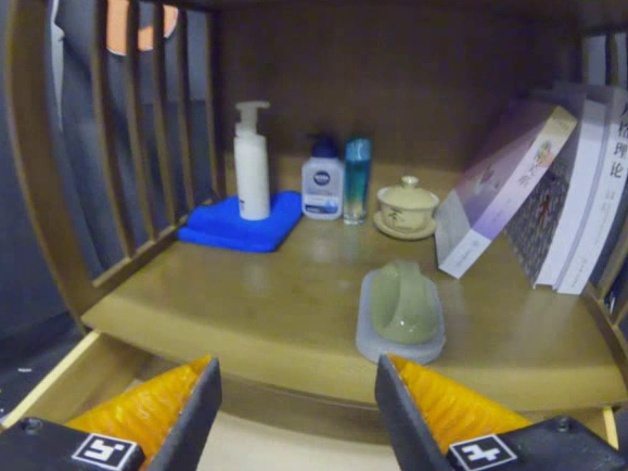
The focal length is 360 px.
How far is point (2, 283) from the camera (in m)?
0.769
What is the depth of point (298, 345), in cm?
28.7
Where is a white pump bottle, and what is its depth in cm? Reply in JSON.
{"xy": [252, 175], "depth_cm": 46.3}
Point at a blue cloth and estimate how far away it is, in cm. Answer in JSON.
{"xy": [238, 224], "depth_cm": 45.1}
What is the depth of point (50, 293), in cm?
94.4
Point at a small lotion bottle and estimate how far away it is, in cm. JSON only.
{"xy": [322, 188], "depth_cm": 49.3}
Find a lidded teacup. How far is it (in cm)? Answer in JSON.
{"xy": [408, 207], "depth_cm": 42.3}
